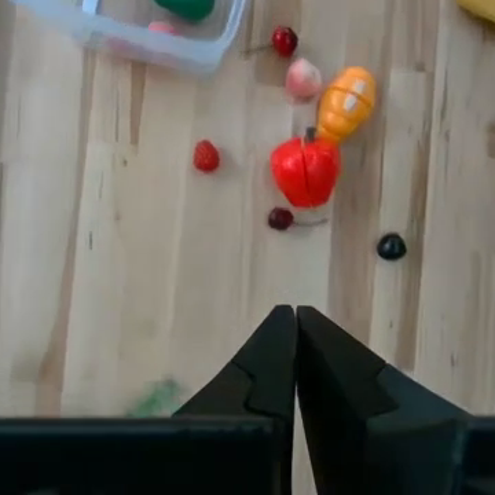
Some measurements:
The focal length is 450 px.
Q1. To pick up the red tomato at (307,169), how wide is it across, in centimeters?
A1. 5.4 cm

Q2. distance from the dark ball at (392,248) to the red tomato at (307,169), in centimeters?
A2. 10.6 cm

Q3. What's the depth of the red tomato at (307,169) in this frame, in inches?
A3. 14.0 in

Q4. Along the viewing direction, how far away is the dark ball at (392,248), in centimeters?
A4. 39.1 cm

